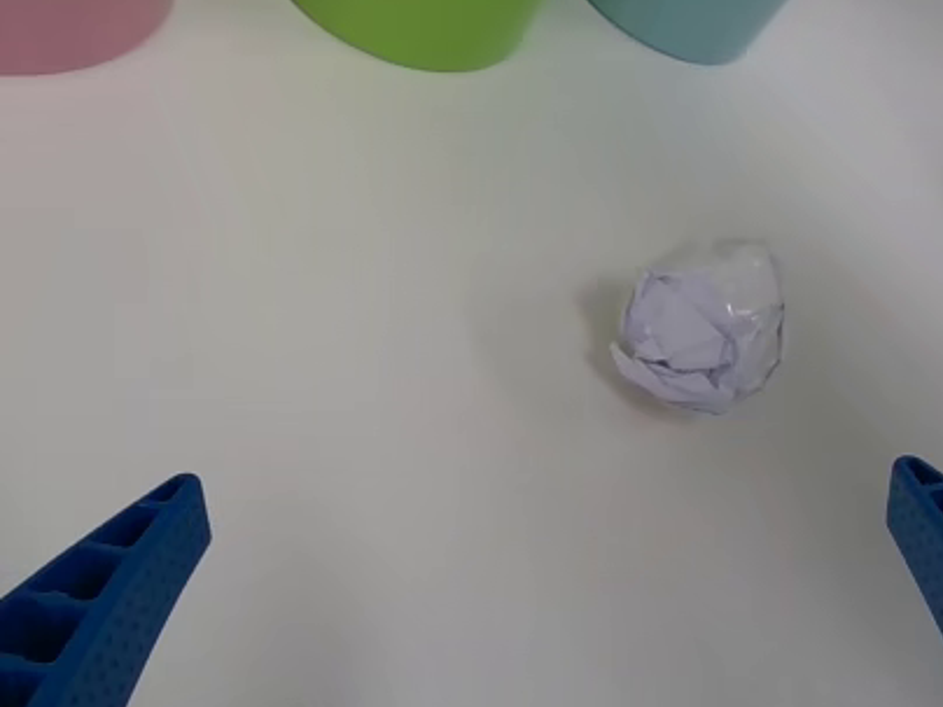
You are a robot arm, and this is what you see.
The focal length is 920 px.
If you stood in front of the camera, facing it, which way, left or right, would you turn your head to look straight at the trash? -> left
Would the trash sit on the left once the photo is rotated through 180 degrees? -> yes
